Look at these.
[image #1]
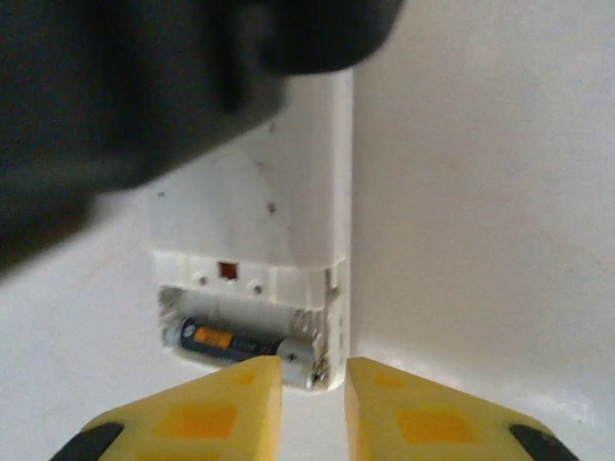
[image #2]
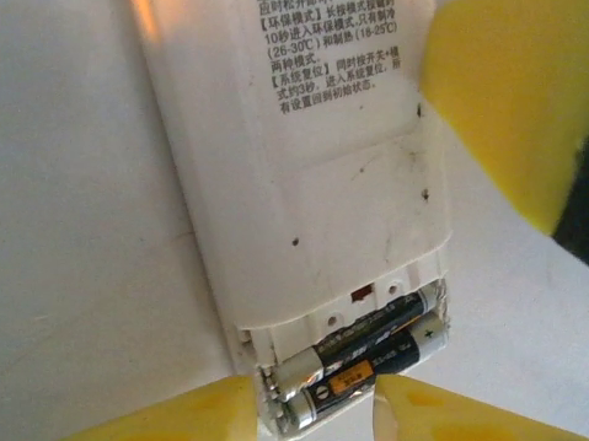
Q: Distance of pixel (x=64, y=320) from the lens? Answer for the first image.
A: It's about 146 millimetres away.
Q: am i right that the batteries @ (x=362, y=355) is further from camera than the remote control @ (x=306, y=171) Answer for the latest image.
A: yep
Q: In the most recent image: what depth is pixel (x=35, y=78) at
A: Depth: 73 millimetres.
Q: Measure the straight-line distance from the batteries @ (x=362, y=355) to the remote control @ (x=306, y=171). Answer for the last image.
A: Close to 46 millimetres.
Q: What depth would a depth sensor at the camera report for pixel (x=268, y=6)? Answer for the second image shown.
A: Roughly 70 millimetres.
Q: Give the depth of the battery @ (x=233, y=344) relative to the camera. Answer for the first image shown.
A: Maybe 116 millimetres.
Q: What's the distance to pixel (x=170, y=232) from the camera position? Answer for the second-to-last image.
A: About 104 millimetres from the camera.
